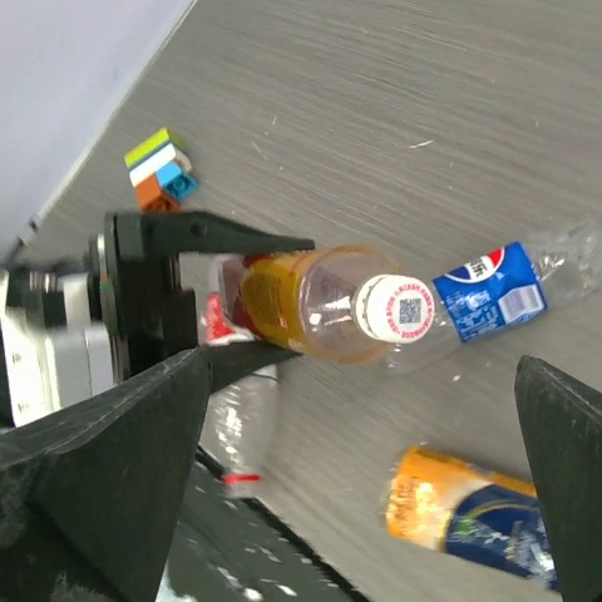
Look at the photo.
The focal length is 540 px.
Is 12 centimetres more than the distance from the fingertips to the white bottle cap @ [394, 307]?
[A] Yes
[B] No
[A] Yes
